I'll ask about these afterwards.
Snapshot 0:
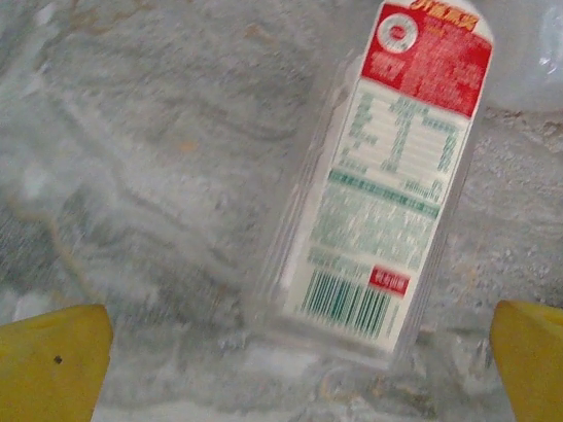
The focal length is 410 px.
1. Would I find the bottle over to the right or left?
right
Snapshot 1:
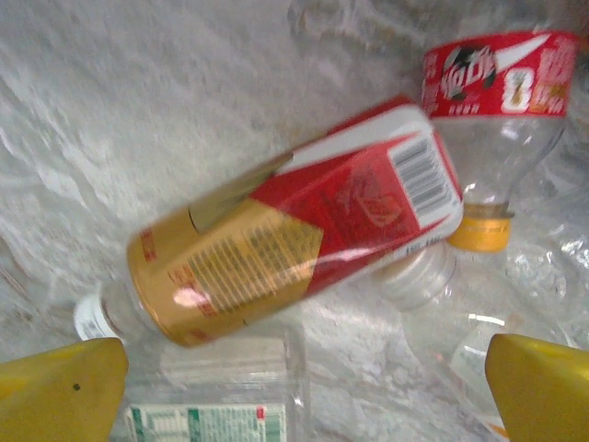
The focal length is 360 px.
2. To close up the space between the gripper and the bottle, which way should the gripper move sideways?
right
